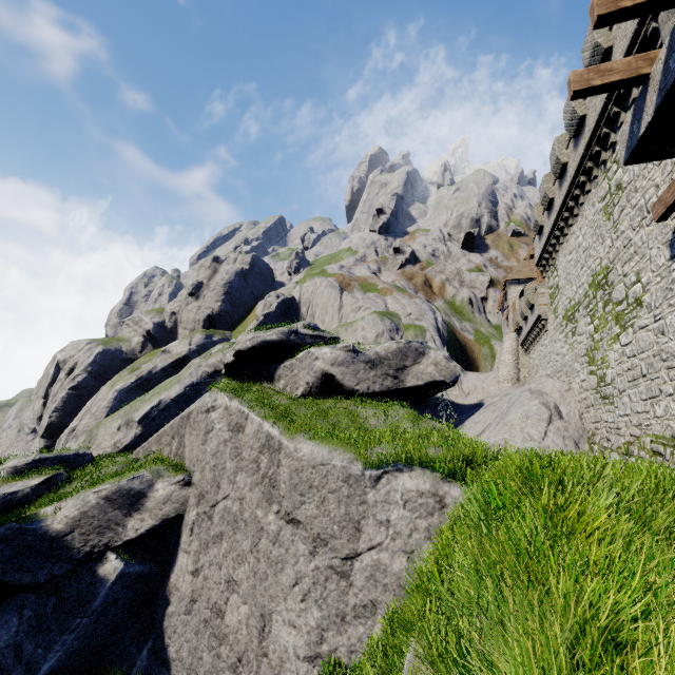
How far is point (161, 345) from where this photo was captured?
210 feet

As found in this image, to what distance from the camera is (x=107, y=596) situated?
20922 millimetres

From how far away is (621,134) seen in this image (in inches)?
331

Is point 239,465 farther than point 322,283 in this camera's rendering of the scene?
No

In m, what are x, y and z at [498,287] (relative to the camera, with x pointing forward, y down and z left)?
(63.41, -9.41, -30.22)

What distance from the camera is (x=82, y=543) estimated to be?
2119 cm

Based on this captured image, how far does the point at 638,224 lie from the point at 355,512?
15.7 m

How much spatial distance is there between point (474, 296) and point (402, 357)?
37936 millimetres

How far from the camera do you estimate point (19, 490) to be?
22938 millimetres

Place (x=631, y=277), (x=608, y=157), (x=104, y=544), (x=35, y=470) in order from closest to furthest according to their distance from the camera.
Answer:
(x=631, y=277) → (x=608, y=157) → (x=104, y=544) → (x=35, y=470)

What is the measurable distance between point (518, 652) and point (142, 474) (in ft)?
83.9

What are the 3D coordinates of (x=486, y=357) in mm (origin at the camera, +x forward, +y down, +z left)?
(49531, 2864, -21902)

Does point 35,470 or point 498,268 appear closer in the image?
point 35,470

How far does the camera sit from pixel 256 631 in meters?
16.6

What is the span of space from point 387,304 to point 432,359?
22326 millimetres

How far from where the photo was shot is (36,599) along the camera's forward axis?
2027cm

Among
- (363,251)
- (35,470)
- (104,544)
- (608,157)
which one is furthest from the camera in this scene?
(363,251)

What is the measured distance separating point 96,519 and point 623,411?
29.5 m

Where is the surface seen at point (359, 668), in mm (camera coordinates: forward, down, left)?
(9453, 9261, -606)

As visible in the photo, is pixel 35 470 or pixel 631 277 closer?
pixel 631 277

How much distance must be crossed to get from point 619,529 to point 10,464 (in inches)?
1356

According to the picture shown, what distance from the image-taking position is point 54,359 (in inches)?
2132

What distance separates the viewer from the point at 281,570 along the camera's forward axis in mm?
16156
